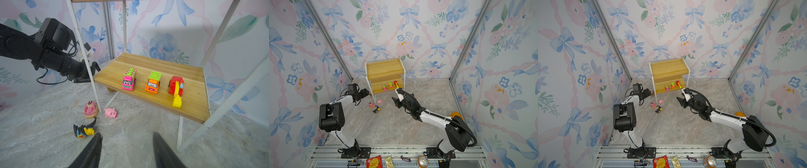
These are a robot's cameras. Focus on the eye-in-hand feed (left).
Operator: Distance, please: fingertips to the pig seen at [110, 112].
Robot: 0.265 m.
